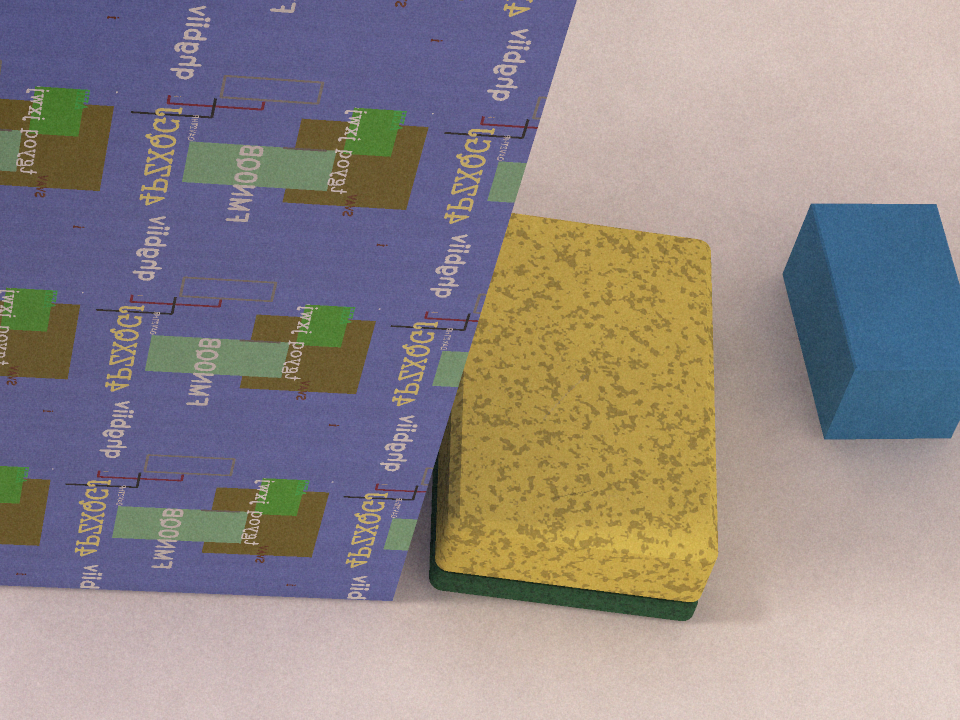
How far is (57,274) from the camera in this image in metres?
0.65

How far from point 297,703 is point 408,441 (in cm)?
6.2

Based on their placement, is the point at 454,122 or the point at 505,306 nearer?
the point at 454,122

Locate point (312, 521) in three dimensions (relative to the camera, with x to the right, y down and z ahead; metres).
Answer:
(-0.033, 0.032, 0.719)

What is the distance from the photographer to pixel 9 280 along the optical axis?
65.2 cm

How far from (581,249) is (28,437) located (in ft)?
0.47

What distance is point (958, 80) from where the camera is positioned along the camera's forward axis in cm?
86.7

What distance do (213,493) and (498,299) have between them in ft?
0.29

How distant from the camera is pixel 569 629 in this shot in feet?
2.46

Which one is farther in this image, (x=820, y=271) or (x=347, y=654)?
(x=820, y=271)

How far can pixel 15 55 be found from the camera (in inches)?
23.84

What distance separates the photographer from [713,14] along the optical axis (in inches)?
34.03

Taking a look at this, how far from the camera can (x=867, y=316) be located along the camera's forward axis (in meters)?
0.78

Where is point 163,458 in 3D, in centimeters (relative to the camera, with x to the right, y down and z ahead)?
(-6.0, 1.9, 69.8)

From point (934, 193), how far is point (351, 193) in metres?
0.24

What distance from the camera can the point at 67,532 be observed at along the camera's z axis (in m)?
0.71

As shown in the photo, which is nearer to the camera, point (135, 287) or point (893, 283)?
point (135, 287)
